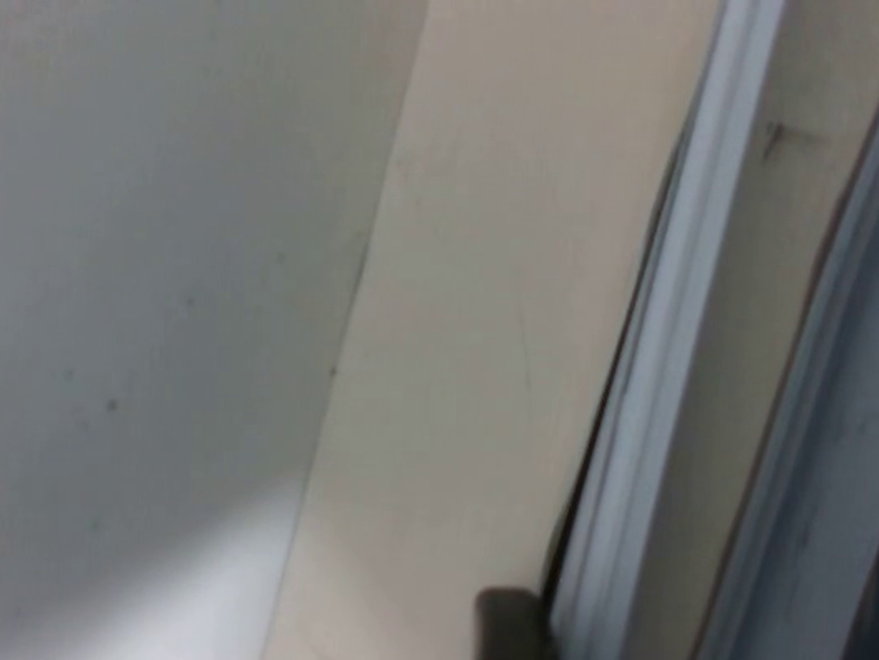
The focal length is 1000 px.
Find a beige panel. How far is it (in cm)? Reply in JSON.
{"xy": [460, 332], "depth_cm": 12.9}
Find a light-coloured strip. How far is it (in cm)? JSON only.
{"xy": [674, 332], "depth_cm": 11.7}
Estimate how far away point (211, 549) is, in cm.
11.5
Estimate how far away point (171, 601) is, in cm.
10.8
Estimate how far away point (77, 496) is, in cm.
8.4
